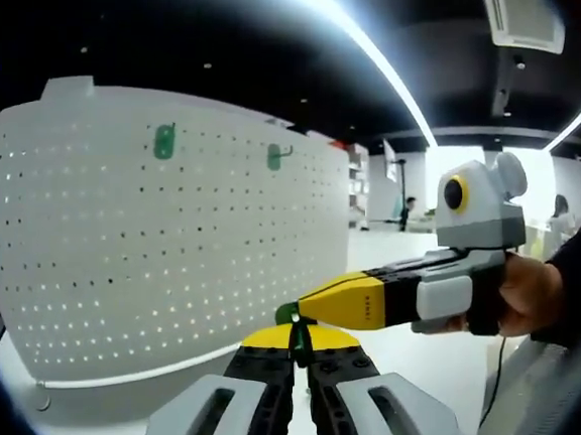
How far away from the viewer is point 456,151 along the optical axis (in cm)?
371.8

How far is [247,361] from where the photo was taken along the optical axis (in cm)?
6.6

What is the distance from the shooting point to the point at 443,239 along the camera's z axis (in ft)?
0.468

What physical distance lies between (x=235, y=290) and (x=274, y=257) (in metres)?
0.090

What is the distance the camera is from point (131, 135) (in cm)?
18.9

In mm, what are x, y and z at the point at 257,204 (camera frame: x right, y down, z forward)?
(-51, -20, 330)

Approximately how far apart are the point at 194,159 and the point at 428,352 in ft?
1.505

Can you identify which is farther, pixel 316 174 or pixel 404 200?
pixel 404 200

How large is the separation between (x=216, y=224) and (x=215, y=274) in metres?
0.071

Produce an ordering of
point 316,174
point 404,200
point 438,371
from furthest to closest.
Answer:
point 404,200, point 316,174, point 438,371

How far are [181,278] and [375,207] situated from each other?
5.034 meters

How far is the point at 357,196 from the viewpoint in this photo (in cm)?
412.6

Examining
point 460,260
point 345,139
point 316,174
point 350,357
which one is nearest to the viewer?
point 350,357

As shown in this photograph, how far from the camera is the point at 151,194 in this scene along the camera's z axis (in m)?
0.217

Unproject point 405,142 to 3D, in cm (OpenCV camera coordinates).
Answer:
(279.6, -185.9, 446.3)

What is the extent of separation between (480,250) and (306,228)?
32.7 centimetres

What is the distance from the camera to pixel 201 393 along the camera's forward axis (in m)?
0.043

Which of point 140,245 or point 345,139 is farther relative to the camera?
point 345,139

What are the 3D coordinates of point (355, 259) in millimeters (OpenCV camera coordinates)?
(283, 182, 894)

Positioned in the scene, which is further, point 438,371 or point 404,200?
point 404,200

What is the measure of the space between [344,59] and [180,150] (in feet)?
9.493

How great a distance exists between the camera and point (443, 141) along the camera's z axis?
12.782ft

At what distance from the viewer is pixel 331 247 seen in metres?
0.477
